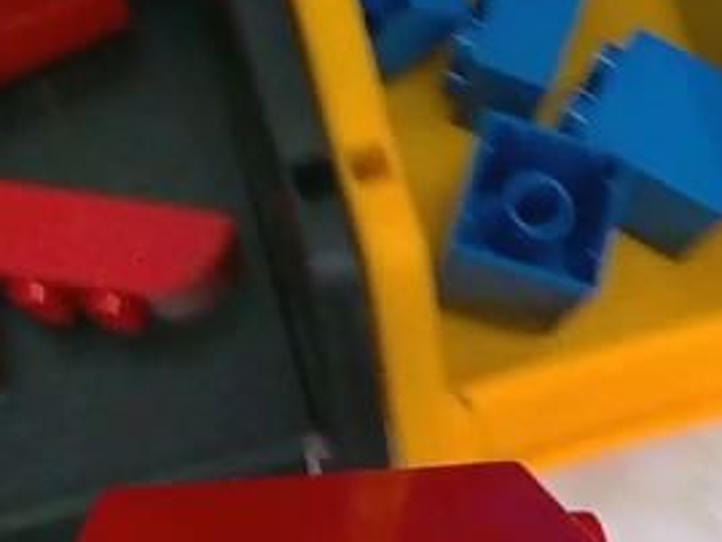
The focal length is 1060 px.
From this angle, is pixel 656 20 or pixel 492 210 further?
pixel 656 20

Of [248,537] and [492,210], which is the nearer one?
[248,537]

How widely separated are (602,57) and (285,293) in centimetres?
9.0

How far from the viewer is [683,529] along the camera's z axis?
245 millimetres

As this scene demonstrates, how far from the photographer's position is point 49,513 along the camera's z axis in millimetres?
194

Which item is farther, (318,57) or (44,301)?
(44,301)

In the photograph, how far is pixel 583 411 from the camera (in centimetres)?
21.1

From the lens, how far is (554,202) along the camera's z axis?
0.720ft

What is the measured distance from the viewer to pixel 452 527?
3.03 inches

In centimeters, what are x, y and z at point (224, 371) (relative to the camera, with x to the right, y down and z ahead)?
(-3.2, 2.4, 24.6)

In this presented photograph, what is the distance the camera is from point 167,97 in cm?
26.5

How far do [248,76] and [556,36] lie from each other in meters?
0.08

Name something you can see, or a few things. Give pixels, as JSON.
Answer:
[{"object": "black bin", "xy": [232, 57]}]

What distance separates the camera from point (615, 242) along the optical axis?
0.26 metres

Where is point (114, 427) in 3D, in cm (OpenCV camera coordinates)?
(-5.7, 3.6, 24.1)

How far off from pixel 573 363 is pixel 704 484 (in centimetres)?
6.7

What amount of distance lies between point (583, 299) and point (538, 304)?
1.3 centimetres

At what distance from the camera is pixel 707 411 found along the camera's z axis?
0.22 meters
